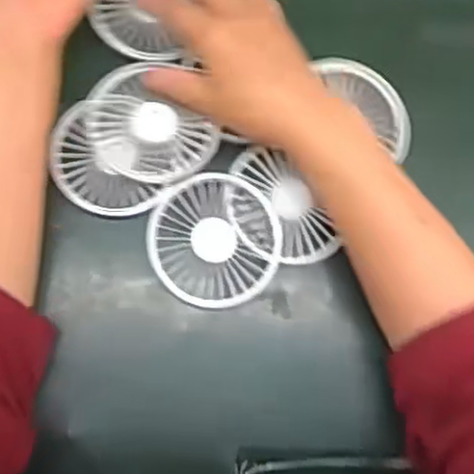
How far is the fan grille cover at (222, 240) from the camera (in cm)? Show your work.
Opposite edges: (213, 172), (213, 310)
Real size ≈ 9.4 cm
Size in the image = 310 - 172 = 138 px
Focal length ≈ 680 px
Depth = focal length · real size / size in the image = 680 · 9.4 / 138 = 46.3 cm
